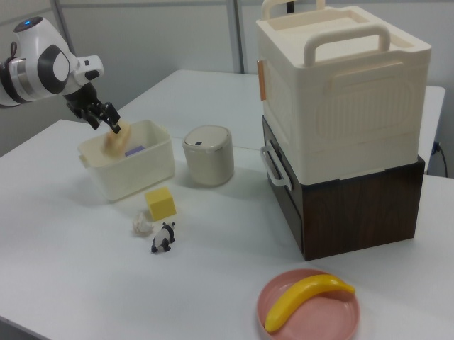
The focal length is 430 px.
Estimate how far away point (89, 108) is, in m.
1.122
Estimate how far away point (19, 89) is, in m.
0.914
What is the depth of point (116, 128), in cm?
117.2
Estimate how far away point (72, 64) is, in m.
1.015
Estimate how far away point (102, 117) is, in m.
1.136
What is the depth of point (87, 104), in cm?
109.1
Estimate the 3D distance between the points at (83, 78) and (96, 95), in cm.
7.3
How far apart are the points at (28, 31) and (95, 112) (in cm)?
26.7
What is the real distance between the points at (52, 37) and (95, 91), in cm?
18.5
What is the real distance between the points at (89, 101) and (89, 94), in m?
0.018
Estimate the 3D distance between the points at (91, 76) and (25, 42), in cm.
16.8
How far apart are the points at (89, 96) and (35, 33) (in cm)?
20.7
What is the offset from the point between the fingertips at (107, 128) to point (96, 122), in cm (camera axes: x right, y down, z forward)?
-3.3, -1.7, 1.0
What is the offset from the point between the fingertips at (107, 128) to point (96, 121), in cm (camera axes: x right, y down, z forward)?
-3.4, -2.1, 0.7
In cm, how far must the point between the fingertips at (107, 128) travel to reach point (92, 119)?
4.8
